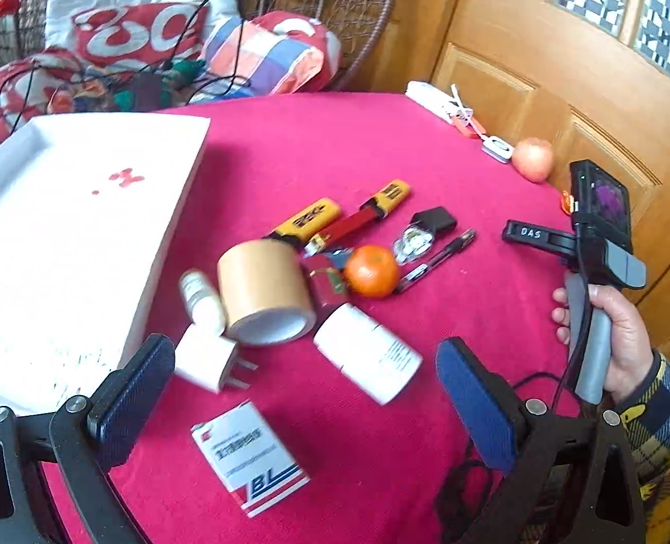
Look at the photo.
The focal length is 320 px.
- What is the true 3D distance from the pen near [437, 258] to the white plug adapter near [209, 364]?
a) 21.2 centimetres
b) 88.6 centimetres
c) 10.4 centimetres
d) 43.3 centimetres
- a) 21.2 centimetres
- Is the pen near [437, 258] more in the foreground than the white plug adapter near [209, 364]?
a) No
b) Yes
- a) No
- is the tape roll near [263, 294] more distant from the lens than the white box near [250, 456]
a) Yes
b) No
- a) Yes
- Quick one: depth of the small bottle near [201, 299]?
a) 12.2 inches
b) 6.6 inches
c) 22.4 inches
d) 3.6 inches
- b) 6.6 inches
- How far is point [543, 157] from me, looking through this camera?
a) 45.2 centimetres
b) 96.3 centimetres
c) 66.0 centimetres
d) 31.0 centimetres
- a) 45.2 centimetres
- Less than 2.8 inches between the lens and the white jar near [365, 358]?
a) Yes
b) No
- b) No
